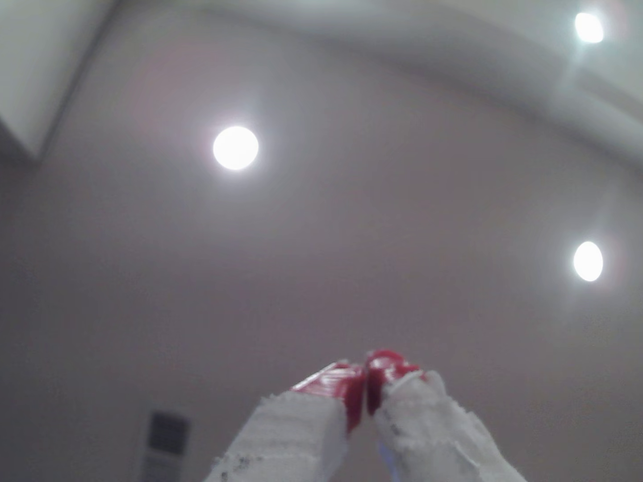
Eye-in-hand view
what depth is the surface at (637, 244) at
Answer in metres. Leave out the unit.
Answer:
1.046
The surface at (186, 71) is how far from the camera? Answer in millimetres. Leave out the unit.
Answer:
939
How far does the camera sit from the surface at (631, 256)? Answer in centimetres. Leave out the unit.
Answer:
103.5
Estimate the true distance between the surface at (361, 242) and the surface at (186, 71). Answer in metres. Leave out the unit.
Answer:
0.443
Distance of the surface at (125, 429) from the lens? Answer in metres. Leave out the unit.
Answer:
0.813
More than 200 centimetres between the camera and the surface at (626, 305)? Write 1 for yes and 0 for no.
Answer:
0
